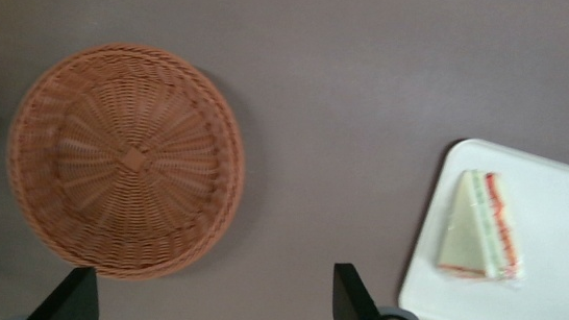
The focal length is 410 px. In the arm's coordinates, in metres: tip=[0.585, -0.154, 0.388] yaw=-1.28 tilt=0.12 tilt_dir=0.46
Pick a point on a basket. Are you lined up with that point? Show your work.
Basket: pixel (126, 149)
Spot straight below the gripper: (267, 158)
Gap right in the picture ≈ -0.187 m
Gap up in the picture ≈ 0.014 m
Picture right, in the arm's axes = (cos(yaw), sin(yaw)) = (cos(-1.28), sin(-1.28)) = (0.287, -0.958)
Picture up, in the arm's axes = (-sin(yaw), cos(yaw)) = (0.958, 0.287)
Move = gap right × picture right + gap up × picture up = -0.187 × (0.287, -0.958) + 0.014 × (0.958, 0.287) = (-0.040, 0.183) m
Target = tip + move = (0.585, -0.154) + (-0.040, 0.183) = (0.545, 0.029) m
Distance to move = √((-0.040)² + 0.183²) = 0.187 m
Lined up (within 0.02 m)? 0.187 ≥ 0.02, so no
